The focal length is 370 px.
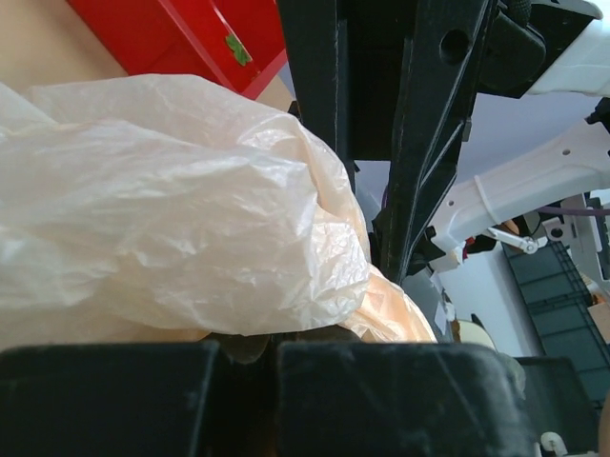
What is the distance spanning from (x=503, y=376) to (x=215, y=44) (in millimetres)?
556

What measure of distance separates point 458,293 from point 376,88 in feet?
7.089

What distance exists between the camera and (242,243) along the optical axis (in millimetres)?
70

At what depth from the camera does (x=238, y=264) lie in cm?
7.0

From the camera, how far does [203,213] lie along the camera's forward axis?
2.71 inches

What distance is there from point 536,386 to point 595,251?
127.2 cm

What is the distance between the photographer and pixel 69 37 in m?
0.285

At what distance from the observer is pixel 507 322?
2.114 metres

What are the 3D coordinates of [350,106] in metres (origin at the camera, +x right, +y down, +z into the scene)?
(0.014, -0.043, 0.127)

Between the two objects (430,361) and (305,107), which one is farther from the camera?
(305,107)

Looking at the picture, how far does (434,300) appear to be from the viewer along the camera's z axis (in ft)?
2.999

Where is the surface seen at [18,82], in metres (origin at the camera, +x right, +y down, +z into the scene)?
(-0.185, -0.097, 0.237)

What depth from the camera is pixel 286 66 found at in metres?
0.618

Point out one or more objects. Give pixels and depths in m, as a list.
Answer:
- plastic bag [172,219]: 0.067 m

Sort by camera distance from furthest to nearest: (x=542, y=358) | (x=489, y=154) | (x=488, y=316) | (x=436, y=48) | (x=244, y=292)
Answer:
(x=488, y=316) > (x=542, y=358) > (x=489, y=154) > (x=436, y=48) > (x=244, y=292)

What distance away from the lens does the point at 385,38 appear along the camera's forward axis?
0.380ft

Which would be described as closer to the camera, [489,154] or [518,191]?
[518,191]
